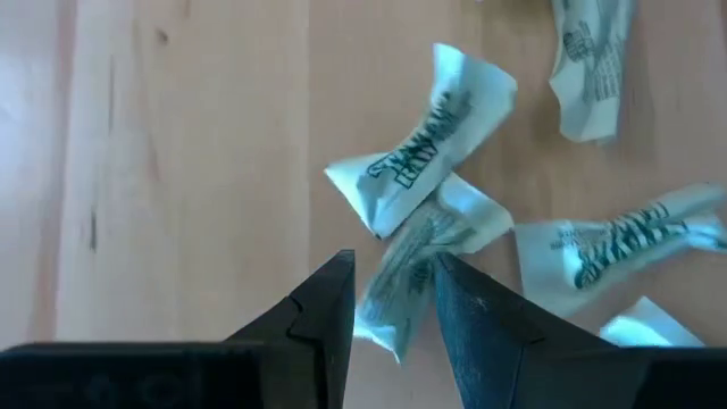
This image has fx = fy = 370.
| the crumpled packet located at column 386, row 312 camera depth | 110 millimeters |
| pre-approach TCP alignment for the crumpled packet located at column 386, row 312 | Left: 4 millimeters, then down: 11 millimeters |
